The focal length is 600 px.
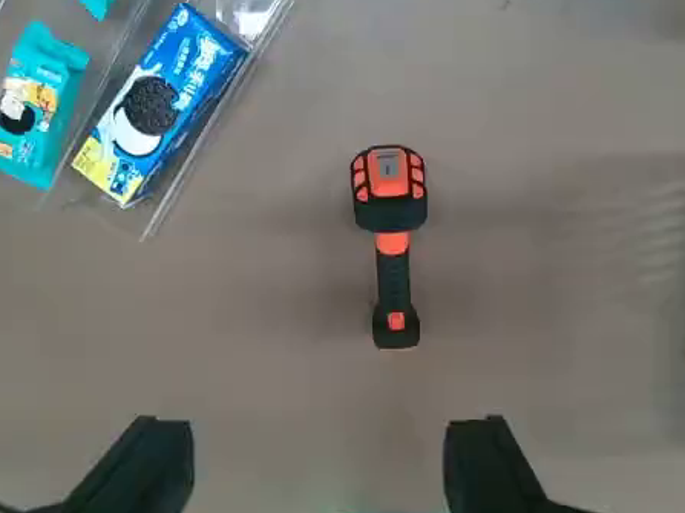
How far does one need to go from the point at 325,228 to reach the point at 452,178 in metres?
0.143

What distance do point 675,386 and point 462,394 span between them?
24.5 centimetres

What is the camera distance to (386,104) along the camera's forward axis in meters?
0.591

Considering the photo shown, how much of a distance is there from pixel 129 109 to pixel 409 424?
0.456 m

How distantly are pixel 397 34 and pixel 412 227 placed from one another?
0.193 meters

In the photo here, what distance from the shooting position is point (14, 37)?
0.587 meters

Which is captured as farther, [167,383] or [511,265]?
[167,383]

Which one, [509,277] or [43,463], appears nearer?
[509,277]

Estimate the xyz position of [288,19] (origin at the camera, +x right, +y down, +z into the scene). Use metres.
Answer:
(-0.052, -0.231, 0.571)

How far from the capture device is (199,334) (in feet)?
2.205

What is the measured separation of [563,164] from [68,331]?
57.1 cm

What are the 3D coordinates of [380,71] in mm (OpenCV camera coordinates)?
(38, -184, 582)

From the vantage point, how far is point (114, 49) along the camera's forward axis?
52.3cm

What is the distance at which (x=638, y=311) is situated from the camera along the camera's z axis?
2.118 feet

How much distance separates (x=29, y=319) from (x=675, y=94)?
730 millimetres

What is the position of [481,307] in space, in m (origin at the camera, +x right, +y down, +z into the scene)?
(0.154, 0.055, 0.650)

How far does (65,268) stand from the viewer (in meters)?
0.656

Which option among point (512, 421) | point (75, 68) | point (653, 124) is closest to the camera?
point (75, 68)

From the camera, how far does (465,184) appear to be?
0.611 m

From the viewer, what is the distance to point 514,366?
0.670 m

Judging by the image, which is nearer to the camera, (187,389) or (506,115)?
(506,115)

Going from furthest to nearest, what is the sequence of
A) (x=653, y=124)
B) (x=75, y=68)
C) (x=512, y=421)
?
(x=512, y=421)
(x=653, y=124)
(x=75, y=68)

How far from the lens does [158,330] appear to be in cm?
67.3
